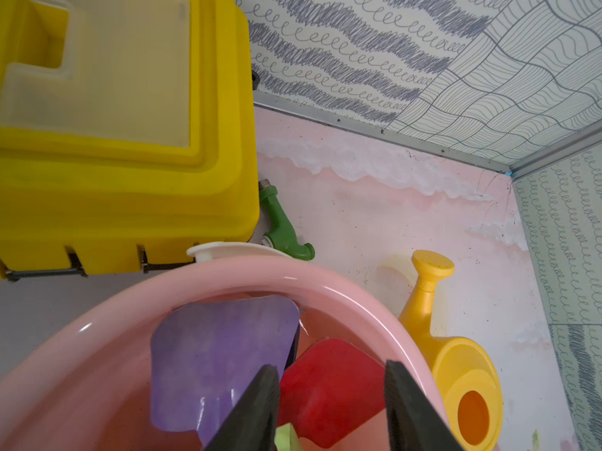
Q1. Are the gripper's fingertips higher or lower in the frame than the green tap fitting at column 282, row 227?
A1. lower

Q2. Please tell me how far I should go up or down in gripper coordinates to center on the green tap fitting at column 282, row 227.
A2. down 5.1 centimetres

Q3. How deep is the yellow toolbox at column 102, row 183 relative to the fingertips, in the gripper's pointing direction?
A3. 4.5 centimetres

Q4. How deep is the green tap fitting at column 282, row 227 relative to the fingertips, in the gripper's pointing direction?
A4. 21.5 centimetres

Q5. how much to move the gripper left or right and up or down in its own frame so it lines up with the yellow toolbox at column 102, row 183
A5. left 9.7 centimetres; up 5.4 centimetres

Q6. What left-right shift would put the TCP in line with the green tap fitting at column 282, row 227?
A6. left 5.8 centimetres

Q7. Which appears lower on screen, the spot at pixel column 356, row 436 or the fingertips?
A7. the spot at pixel column 356, row 436

